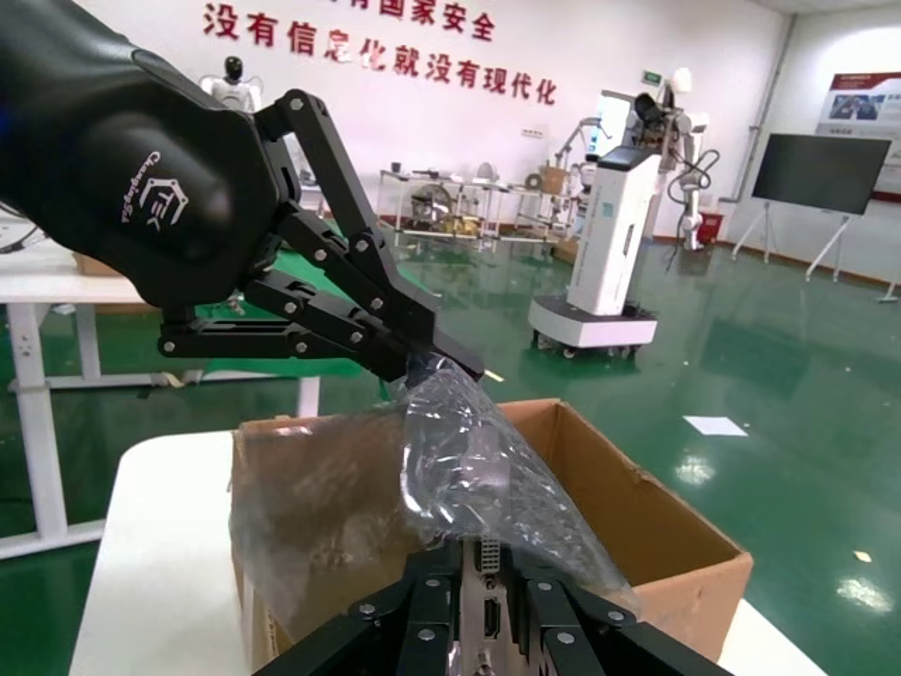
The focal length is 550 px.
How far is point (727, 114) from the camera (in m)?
6.508
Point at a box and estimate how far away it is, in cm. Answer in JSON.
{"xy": [662, 545], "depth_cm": 43.4}
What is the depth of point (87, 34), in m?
0.180
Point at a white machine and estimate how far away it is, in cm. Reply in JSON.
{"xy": [589, 317], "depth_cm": 308.7}
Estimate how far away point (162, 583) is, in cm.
49.1
